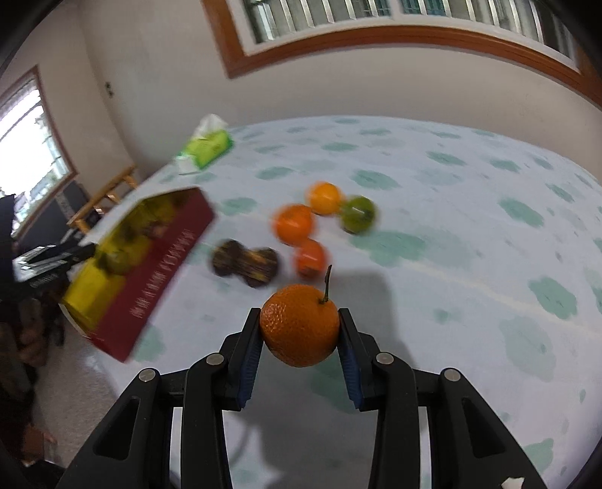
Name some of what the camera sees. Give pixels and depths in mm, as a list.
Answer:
- orange mandarin (300, 329): 94 mm

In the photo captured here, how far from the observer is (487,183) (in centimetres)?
23.4

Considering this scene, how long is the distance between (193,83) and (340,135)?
3.618ft

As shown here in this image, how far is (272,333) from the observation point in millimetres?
96

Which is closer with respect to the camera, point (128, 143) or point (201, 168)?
point (201, 168)

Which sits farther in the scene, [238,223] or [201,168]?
[201,168]

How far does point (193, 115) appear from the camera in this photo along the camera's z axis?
1155 millimetres

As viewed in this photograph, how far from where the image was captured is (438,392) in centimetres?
5.8

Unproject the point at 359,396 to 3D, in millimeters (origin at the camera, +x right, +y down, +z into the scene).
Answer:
(19, 49, 63)

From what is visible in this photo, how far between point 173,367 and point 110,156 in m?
3.01

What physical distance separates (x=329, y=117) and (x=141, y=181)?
2749mm

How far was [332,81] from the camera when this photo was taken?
0.67 meters

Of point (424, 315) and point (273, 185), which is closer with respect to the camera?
point (424, 315)

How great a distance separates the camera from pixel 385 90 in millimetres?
600

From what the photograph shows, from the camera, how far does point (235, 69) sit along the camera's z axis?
0.80m

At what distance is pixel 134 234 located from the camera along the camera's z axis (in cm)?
33.4

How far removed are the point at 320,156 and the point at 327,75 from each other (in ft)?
1.77

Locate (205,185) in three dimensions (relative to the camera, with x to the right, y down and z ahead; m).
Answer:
(-0.183, -0.114, 0.412)
